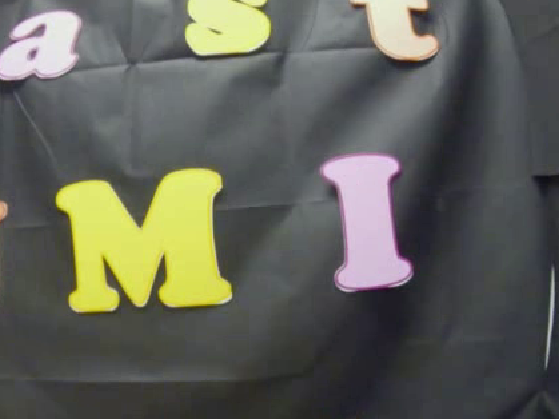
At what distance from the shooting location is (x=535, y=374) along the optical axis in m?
0.77

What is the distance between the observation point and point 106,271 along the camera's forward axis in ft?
2.69

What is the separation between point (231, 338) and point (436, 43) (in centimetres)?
94.0

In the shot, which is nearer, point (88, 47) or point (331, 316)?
point (331, 316)

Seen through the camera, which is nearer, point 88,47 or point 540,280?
point 540,280

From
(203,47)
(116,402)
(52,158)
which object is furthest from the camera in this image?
(203,47)

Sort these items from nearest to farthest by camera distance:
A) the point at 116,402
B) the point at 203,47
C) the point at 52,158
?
the point at 116,402, the point at 52,158, the point at 203,47

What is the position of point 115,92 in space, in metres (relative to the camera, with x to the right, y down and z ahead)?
(-0.363, -0.312, 0.887)

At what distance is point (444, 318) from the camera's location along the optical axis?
0.84 m

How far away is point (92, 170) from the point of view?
0.85 meters

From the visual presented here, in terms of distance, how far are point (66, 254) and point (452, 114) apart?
0.91 meters

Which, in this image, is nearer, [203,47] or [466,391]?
[466,391]

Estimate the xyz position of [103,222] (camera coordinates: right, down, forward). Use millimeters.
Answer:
(-362, 21, 837)

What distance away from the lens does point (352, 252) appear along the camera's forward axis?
2.770ft

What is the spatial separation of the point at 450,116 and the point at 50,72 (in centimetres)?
93.4

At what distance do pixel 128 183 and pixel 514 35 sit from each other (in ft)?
3.28

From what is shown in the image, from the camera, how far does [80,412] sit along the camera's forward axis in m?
0.74

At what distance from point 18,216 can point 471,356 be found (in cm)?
105.4

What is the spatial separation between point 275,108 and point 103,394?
783mm

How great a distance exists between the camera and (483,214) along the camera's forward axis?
861 millimetres

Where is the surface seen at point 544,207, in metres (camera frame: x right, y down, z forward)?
(0.583, -0.027, 0.821)

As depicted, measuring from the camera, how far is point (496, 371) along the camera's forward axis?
0.80 meters

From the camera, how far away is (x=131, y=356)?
0.78m
